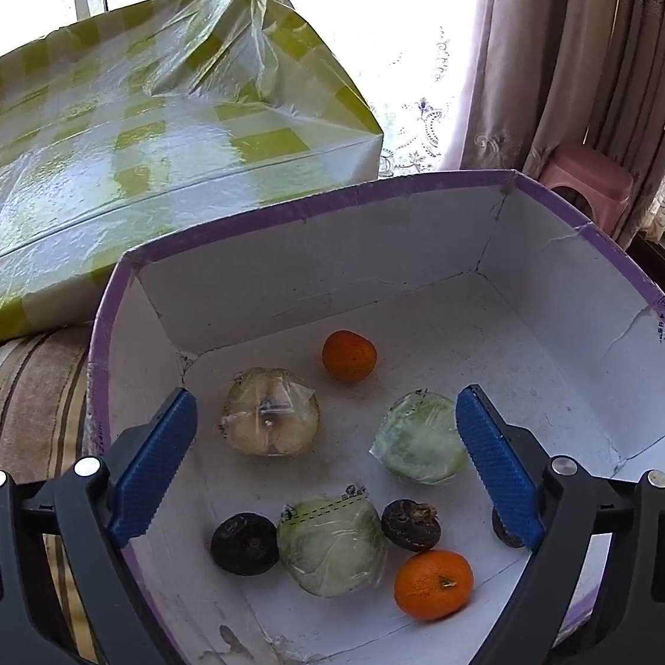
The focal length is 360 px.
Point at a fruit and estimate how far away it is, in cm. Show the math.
Location: (350, 355)
Edges: (324, 345), (373, 370)
Apparent size = √((373 − 324)² + (370 − 345)²) = 55 px
Physical size ≈ 3.8 cm
Distance from the camera = focal length × physical size ÷ apparent size = 360 × 3.8 ÷ 55 = 24.9 cm
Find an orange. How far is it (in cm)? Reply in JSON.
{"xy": [436, 582], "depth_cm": 13.8}
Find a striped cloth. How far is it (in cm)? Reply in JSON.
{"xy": [42, 384], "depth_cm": 14.6}
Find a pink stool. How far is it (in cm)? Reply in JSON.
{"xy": [580, 169], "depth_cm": 82.7}
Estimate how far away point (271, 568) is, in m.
0.171
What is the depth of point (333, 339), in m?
0.252
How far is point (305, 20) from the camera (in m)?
0.289
